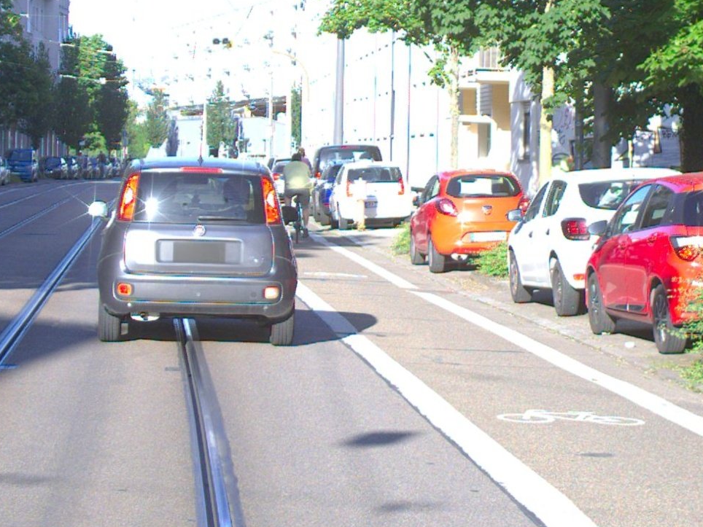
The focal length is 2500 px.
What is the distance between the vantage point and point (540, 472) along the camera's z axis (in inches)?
492

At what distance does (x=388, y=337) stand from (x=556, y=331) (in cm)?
259

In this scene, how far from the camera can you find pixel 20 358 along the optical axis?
18.5 metres

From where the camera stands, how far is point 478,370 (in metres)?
18.7

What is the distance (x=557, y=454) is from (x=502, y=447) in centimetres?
33

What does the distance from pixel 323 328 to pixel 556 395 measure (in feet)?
18.8

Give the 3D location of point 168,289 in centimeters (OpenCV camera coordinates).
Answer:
(-141, 20, 1928)

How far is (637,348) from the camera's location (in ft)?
71.0

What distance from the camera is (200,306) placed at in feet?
63.3

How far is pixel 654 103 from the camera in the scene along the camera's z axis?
1674 inches

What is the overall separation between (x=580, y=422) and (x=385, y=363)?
3.86 metres

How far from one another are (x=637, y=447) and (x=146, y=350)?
632cm

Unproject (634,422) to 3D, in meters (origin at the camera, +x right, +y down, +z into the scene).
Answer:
(1.72, 0.96, 15.26)

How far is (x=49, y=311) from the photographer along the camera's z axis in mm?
23874

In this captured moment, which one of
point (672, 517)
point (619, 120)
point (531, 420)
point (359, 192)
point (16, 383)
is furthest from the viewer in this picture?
point (359, 192)

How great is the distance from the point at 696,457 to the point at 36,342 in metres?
7.79

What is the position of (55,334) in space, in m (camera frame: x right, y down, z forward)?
(-2.46, 0.59, 20.82)

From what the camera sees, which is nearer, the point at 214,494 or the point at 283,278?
the point at 214,494

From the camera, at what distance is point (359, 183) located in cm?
5472

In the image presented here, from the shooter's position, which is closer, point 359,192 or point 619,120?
point 619,120

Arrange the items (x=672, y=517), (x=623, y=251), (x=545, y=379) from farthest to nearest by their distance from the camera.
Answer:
(x=623, y=251) → (x=545, y=379) → (x=672, y=517)

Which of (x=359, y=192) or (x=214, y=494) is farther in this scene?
(x=359, y=192)

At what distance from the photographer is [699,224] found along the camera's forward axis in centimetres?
2108
